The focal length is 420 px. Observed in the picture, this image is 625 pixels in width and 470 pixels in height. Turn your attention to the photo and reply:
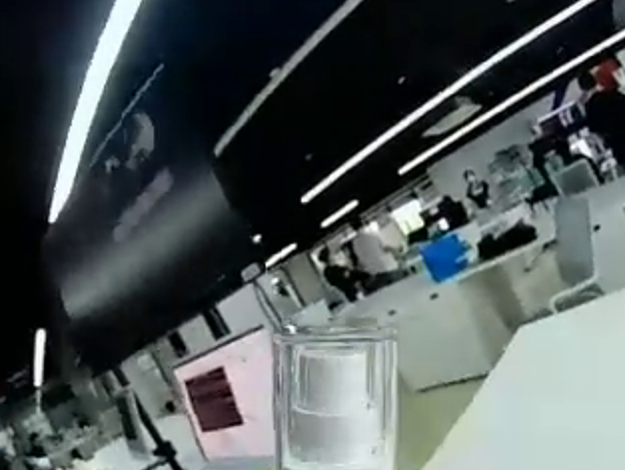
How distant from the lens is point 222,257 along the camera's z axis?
1.837 feet

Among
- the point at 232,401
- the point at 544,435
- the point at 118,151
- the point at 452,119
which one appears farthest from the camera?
the point at 452,119

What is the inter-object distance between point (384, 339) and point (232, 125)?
3648 mm

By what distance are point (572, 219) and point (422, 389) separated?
1.901 meters

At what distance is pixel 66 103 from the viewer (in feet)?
7.196

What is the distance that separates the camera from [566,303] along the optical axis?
1.643 meters

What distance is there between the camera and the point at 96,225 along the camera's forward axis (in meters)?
0.721

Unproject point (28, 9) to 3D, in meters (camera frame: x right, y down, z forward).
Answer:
(-1.376, -1.145, 1.496)

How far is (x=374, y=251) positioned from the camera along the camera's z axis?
4.803 meters

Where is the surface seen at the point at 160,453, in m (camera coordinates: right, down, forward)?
(-0.528, 0.719, 1.230)

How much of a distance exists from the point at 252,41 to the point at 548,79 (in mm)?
3501

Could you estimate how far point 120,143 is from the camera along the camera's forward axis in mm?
649

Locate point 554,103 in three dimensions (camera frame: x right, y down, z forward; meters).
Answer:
(2.799, -1.649, 4.252)

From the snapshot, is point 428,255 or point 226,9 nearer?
point 226,9

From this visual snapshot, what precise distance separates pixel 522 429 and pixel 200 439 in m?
0.649

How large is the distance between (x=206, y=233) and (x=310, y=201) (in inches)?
174.91

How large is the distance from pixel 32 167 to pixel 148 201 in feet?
8.217

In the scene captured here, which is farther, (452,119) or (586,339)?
(452,119)

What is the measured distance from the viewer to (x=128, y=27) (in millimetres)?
1660

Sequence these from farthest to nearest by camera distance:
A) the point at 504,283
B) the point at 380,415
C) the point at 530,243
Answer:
the point at 504,283 > the point at 530,243 > the point at 380,415

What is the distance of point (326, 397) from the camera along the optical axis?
8.6 centimetres

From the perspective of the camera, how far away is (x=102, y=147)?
68.0cm
